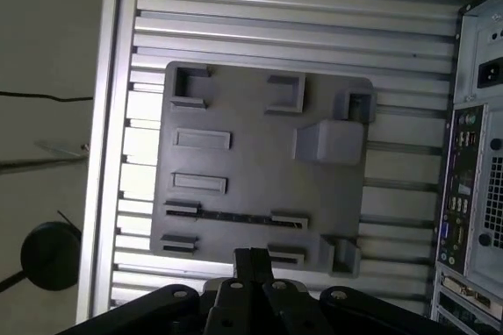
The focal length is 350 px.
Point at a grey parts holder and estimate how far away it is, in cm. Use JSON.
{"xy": [260, 169], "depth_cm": 36.2}
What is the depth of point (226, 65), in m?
0.364
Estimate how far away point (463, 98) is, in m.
0.350
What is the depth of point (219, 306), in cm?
10.2
